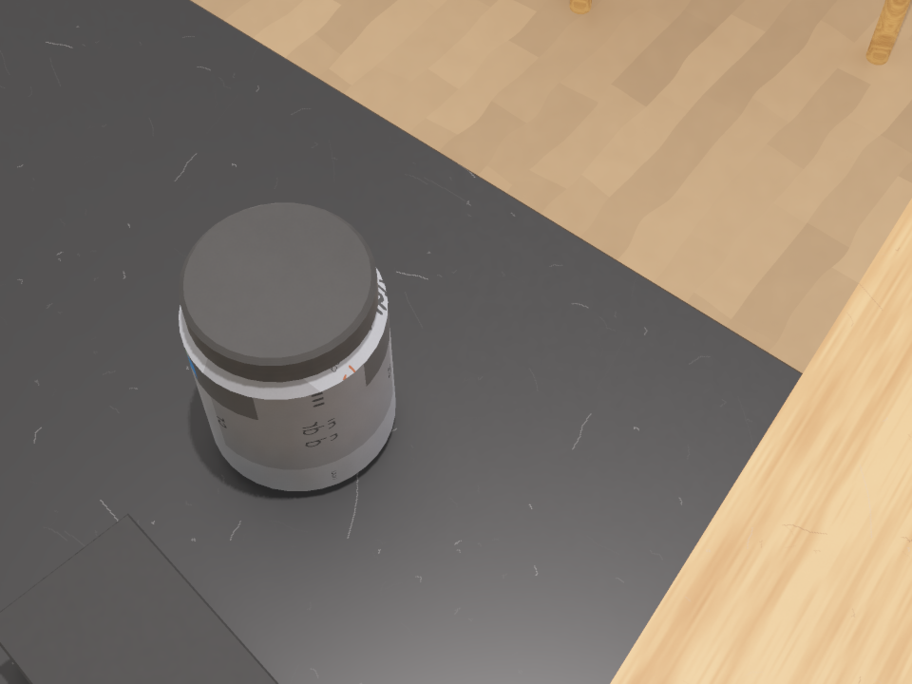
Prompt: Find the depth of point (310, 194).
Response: 626 mm.

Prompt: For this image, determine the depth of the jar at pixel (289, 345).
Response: 464 mm.

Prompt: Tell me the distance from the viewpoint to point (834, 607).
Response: 519 mm.

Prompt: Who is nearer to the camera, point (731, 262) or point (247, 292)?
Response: Point (247, 292).

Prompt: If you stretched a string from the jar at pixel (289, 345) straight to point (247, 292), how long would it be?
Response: 27 mm.

